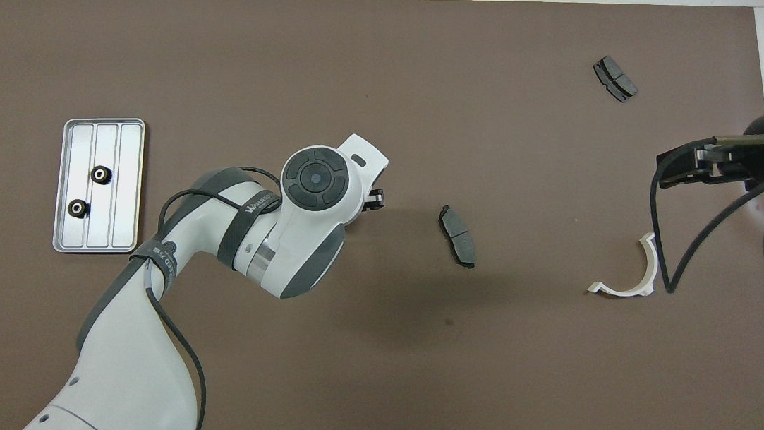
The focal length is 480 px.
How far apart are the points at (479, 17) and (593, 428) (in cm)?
76.4
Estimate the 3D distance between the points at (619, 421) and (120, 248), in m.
0.915
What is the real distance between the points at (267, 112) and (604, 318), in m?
0.710
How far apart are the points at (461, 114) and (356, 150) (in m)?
0.318
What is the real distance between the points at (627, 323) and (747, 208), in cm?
31.0
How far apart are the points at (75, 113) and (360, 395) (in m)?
0.725
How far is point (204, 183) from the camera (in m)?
0.541
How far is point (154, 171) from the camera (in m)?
0.874
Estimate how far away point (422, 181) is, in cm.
88.7
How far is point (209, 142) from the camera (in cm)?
88.8
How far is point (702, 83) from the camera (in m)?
0.909
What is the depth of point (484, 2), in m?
0.933
